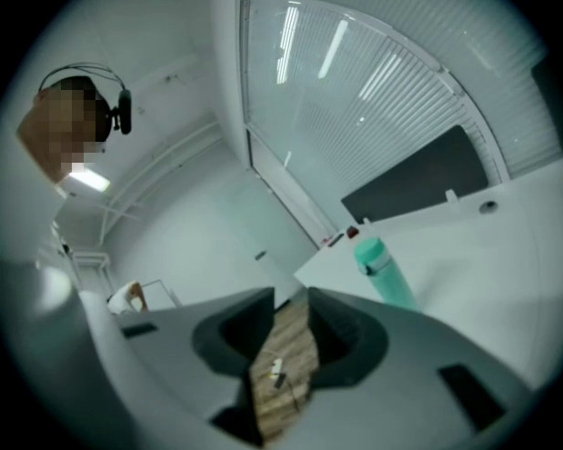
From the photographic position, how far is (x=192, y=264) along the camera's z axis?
2170 millimetres

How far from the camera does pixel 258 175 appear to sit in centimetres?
229.4

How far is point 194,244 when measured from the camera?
2.22 metres

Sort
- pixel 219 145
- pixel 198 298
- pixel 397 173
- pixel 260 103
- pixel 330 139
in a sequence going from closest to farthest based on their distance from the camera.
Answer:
pixel 397 173, pixel 330 139, pixel 260 103, pixel 198 298, pixel 219 145

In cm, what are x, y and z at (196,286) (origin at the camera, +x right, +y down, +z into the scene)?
(-152.5, 110.1, 211.9)

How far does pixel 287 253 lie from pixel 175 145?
2.73 meters

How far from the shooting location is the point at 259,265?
2.31 m

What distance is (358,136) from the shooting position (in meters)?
0.55

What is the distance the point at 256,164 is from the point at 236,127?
29.84 inches

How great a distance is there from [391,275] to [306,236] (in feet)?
6.76

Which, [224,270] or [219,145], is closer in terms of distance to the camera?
[224,270]

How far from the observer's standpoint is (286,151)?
113.1cm

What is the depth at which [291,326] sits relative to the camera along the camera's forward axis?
162.6 centimetres

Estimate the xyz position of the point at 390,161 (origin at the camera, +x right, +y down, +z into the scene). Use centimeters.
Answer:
(50.2, -29.4, 49.2)

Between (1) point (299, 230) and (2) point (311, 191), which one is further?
(1) point (299, 230)

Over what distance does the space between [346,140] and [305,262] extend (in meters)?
1.89

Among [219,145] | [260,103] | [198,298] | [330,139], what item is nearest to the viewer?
[330,139]

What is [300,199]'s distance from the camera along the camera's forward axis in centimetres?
259.8

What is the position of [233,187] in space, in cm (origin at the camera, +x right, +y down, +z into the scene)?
(-81.9, -62.9, 221.5)

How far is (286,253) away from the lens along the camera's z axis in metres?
2.16

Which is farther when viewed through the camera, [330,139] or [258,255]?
[258,255]

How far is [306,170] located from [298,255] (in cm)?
145.0

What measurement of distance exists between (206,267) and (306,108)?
2563 mm
